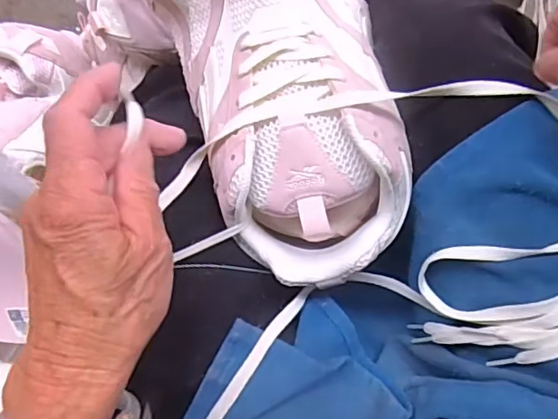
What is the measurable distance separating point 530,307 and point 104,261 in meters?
0.242

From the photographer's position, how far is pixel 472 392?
339mm

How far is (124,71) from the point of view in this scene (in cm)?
57.6

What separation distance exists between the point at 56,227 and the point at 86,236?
13 millimetres

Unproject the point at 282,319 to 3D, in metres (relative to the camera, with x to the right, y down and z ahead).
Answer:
(0.002, 0.070, 0.361)

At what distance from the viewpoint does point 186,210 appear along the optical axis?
14.04 inches

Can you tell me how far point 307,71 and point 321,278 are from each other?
12.4cm

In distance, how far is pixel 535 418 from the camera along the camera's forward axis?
31.3 cm

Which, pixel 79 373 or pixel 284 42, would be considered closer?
pixel 79 373

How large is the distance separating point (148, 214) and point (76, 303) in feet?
0.162

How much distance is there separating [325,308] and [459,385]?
9.6cm

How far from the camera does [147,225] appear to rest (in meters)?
0.253

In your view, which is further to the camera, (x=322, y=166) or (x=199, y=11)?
(x=199, y=11)

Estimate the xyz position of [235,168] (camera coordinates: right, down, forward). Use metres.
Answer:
(-0.026, -0.024, 0.331)

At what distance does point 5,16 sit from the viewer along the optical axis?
79.7cm

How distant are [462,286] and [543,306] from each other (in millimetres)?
47

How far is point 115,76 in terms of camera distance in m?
0.269

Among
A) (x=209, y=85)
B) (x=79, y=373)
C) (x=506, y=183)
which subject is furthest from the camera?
(x=209, y=85)

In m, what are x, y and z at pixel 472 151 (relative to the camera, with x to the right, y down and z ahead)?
(0.113, -0.034, 0.327)

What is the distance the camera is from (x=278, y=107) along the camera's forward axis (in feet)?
1.085

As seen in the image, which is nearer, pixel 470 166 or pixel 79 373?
pixel 79 373

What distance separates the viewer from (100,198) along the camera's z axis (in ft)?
0.791

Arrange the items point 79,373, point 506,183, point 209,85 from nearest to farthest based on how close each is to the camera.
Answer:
point 79,373 → point 506,183 → point 209,85
